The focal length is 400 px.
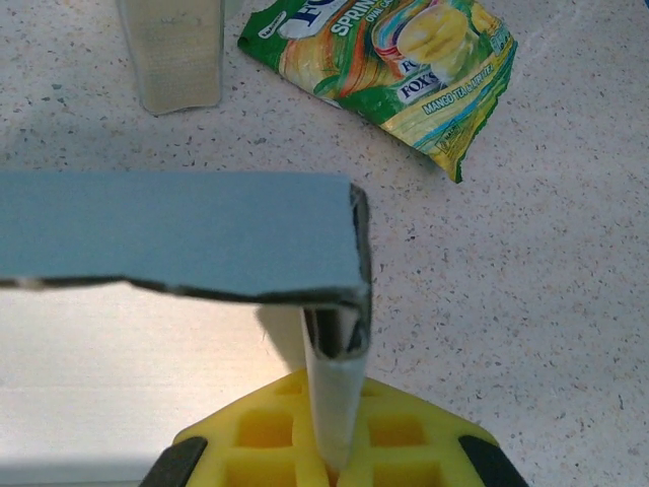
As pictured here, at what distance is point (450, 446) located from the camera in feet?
0.197

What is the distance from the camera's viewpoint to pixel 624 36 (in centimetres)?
36.1

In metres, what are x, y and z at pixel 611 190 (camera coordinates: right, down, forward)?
(0.208, -0.042, 0.285)

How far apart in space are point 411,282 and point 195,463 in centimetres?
17.5

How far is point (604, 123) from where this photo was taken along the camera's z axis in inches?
12.19

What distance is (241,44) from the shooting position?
0.241 meters

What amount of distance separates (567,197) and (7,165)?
329 mm

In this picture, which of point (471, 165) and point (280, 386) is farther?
point (471, 165)

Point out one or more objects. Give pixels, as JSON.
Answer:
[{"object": "grey-blue panel", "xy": [183, 233]}, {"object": "doubled-over wall", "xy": [335, 396]}]

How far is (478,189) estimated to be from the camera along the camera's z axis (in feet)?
0.832

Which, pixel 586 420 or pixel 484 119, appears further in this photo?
pixel 484 119

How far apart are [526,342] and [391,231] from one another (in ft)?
0.324

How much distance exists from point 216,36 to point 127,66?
0.076 metres

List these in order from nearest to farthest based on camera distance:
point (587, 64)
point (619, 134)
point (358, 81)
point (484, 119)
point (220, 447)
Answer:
point (220, 447)
point (358, 81)
point (484, 119)
point (619, 134)
point (587, 64)

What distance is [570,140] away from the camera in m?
0.292

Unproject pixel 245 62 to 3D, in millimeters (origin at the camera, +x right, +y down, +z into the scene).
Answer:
(-49, -114, 243)

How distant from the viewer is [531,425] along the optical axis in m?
0.207

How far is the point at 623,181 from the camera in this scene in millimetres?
292
